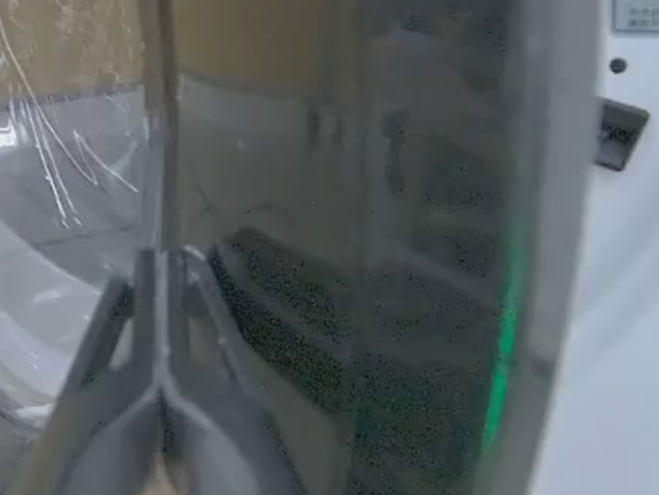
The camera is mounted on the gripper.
| lens-to-pixel column 597, row 316 distance | 291 mm |
| point-to-point distance pixel column 579, row 462–pixel column 658, row 174 | 113 mm |
| pixel column 658, row 174 z distance from camera | 270 mm |
| camera depth of pixel column 579, row 462 | 310 mm |
| depth at pixel column 639, row 364 | 286 mm |
| direct distance pixel column 639, row 364–pixel column 597, row 316 | 21 mm |
